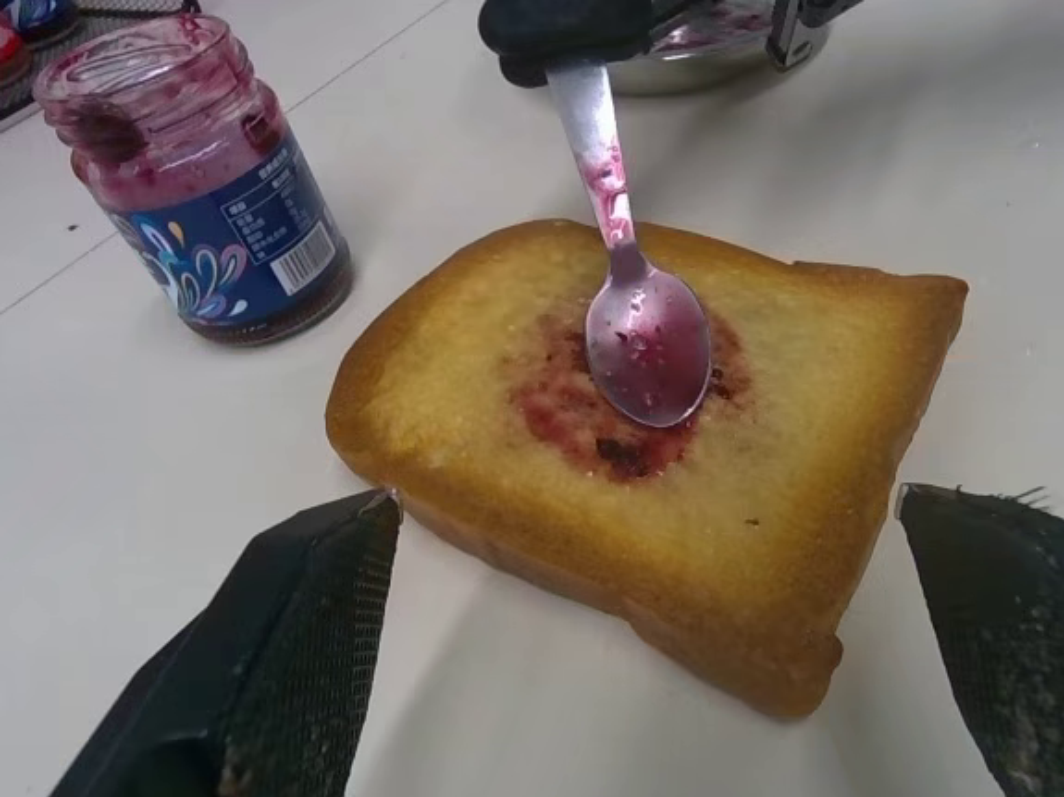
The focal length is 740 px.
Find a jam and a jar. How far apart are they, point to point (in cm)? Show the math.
Jam: at (557, 398), depth ~ 16.8 cm
Jar: at (187, 156), depth ~ 18.2 cm
Offset across the image ~ 11.3 cm
Depth offset = 18.2 - 16.8 = 1.4 cm
Total distance = sqrt(offset across the image**2 + depth offset**2) = sqrt(11.3**2 + 1.4**2) = 11.4 cm
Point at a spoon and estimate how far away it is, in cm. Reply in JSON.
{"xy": [648, 337], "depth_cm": 16.2}
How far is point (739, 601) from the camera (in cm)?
12.8
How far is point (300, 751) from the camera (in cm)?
6.6
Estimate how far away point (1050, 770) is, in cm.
7.1
